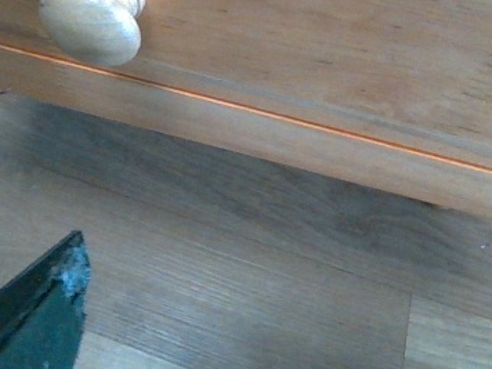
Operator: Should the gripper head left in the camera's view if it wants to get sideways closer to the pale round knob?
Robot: yes
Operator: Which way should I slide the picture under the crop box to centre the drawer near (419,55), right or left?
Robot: left
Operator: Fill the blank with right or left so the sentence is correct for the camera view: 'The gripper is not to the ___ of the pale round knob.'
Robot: left
